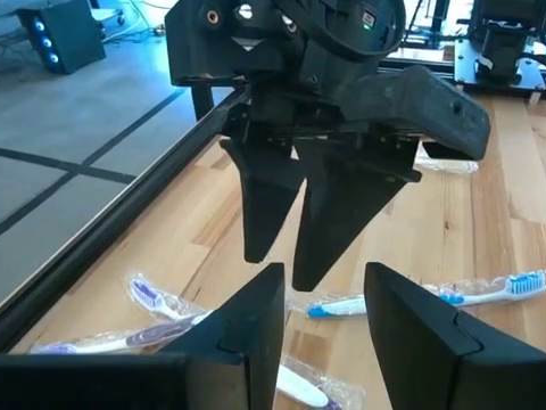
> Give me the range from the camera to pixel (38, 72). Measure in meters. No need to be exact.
3.34
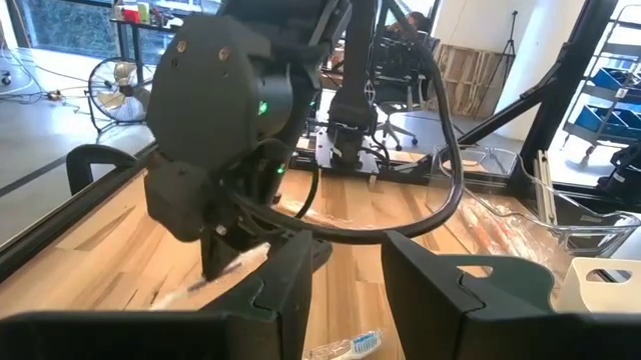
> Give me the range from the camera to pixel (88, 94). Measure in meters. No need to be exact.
2.88
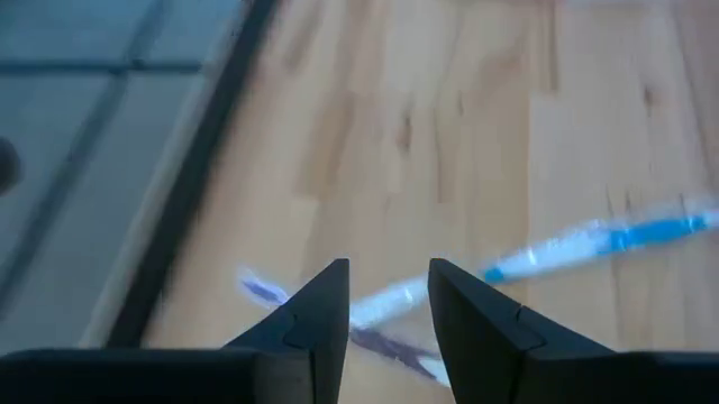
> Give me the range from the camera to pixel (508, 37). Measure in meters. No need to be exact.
0.28
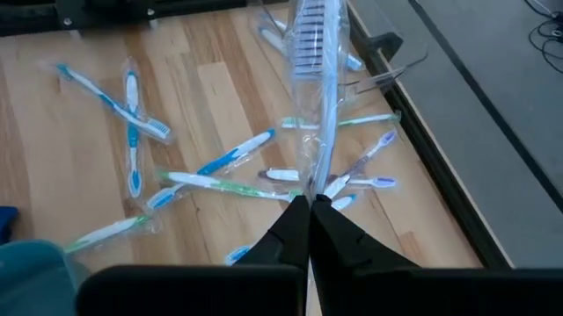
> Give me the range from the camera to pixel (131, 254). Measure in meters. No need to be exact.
0.31
